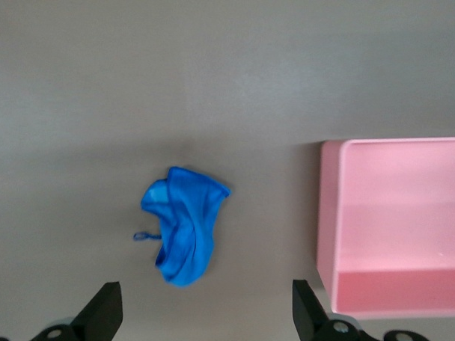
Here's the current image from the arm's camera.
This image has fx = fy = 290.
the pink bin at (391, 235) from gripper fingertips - 42 cm
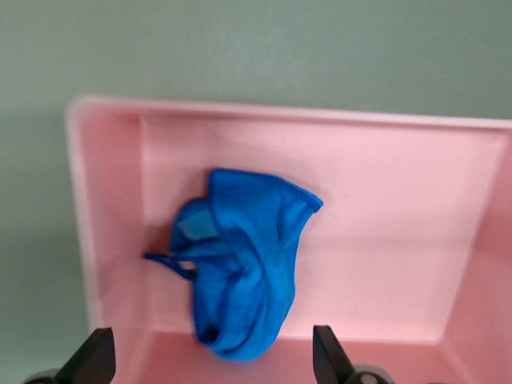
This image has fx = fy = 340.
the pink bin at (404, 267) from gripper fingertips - 23 cm
